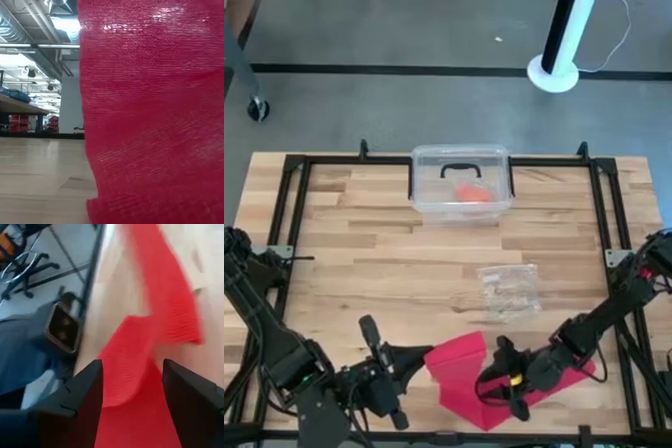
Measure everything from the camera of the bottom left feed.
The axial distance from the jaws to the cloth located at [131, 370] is 0.054 m.
